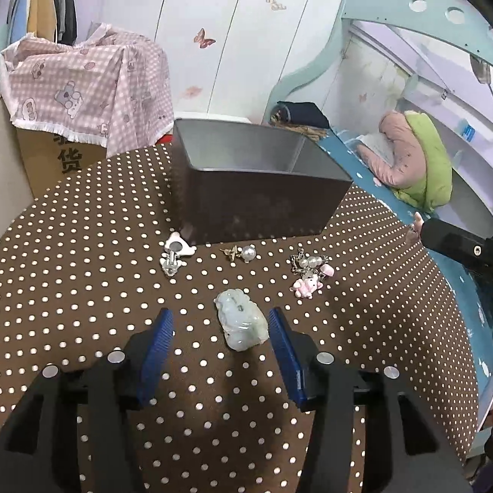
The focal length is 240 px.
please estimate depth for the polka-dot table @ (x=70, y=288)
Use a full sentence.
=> The polka-dot table @ (x=70, y=288) is at a depth of 138 millimetres.
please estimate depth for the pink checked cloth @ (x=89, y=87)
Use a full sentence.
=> The pink checked cloth @ (x=89, y=87) is at a depth of 459 millimetres.
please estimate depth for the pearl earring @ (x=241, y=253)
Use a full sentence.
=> The pearl earring @ (x=241, y=253) is at a depth of 183 millimetres.
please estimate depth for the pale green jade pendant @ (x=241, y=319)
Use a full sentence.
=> The pale green jade pendant @ (x=241, y=319) is at a depth of 136 millimetres.
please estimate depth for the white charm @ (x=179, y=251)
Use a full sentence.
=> The white charm @ (x=179, y=251) is at a depth of 172 millimetres.
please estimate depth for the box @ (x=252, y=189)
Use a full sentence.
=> The box @ (x=252, y=189) is at a depth of 155 millimetres.
